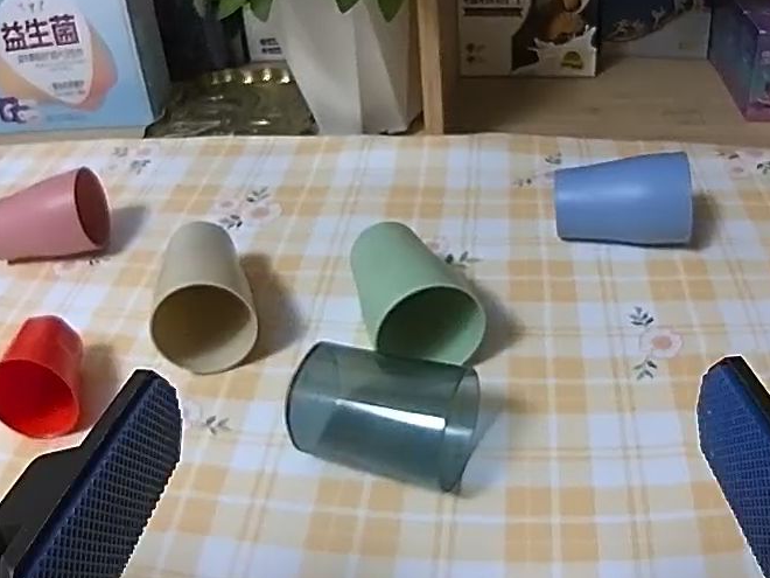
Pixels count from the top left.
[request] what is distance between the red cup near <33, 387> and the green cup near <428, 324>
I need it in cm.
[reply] 27.6 centimeters
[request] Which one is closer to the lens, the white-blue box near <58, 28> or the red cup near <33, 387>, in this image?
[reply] the red cup
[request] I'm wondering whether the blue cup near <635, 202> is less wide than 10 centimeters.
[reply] yes
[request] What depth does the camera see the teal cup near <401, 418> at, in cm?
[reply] 35.0 centimeters
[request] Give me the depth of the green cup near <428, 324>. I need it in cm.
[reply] 47.8 centimeters
